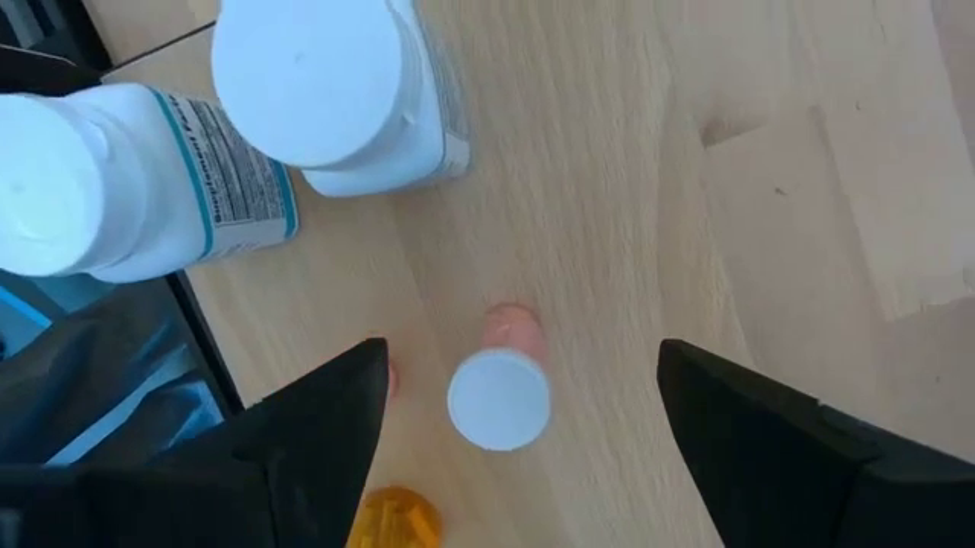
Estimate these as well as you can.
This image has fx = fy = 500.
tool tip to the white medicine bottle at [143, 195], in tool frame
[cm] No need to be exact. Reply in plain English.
That's 9 centimeters left, 3 centimeters up and 2 centimeters forward.
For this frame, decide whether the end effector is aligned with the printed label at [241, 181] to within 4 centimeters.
No
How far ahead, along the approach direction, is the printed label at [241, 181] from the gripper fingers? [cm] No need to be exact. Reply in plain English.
Roughly 6 centimeters ahead of the tips.
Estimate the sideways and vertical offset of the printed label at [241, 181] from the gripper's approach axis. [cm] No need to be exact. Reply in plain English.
The sideways and vertical offset from the gripper's axis to the printed label at [241, 181] is 9 centimeters left and 3 centimeters up.
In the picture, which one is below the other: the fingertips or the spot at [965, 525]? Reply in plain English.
In the picture, the spot at [965, 525] is below the fingertips.
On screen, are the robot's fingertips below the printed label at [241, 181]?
Yes.
